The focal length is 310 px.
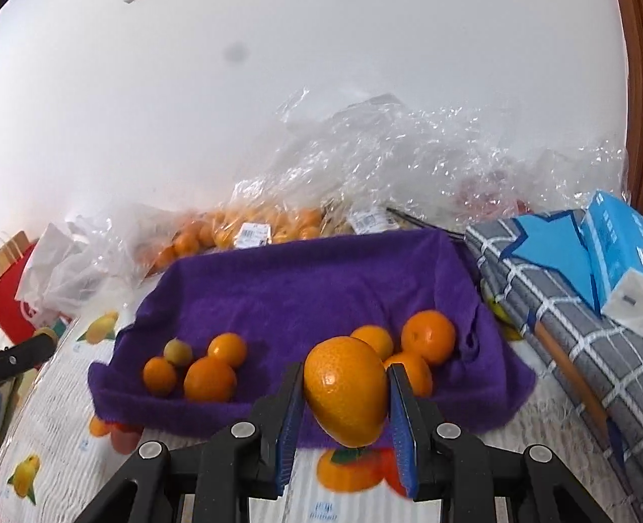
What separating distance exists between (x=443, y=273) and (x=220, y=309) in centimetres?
23.2

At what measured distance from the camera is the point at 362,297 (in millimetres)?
295

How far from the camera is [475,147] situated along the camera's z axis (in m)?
0.36

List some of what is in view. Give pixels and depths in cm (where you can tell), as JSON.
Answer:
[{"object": "folded grey checked cloth", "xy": [642, 369]}, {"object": "purple towel", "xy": [300, 283], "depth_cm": 33.8}, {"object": "blue tissue pack", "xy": [627, 263]}]

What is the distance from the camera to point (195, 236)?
46.0 centimetres

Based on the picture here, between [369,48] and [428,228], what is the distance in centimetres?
27.1

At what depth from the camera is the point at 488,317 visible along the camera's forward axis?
202 mm

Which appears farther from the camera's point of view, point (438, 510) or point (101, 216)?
point (101, 216)

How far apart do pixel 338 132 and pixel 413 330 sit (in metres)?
0.31

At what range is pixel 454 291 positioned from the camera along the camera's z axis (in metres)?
0.24

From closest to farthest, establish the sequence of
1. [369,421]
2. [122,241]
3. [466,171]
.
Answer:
[369,421], [122,241], [466,171]

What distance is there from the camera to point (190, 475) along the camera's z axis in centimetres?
6.1

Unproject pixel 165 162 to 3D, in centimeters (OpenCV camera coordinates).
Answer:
(-28.1, -18.2, 48.8)

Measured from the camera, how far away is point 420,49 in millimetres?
343

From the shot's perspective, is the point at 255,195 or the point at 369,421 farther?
the point at 255,195

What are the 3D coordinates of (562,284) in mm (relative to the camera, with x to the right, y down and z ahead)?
(207, 14, 208)

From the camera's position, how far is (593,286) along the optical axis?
0.20m

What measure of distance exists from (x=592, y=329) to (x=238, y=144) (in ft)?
1.65
